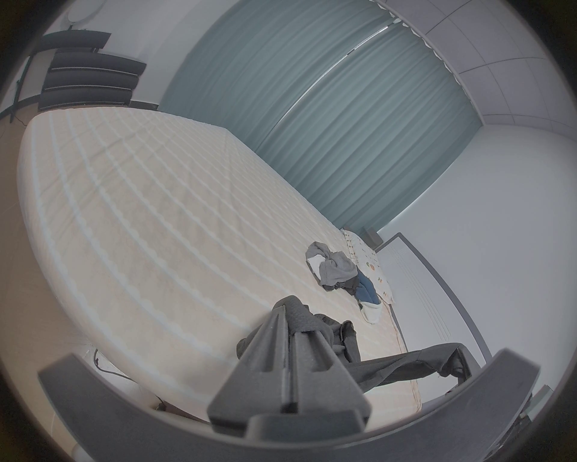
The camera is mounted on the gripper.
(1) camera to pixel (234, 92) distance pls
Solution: Maybe 128.9cm.
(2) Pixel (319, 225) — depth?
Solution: Its depth is about 111.1cm.
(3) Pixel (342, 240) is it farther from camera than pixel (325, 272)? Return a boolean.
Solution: True
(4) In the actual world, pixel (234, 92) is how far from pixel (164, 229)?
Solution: Around 182.9cm, point to point.
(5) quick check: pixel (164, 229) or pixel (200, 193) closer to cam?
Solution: Pixel (164, 229), by the look of it.
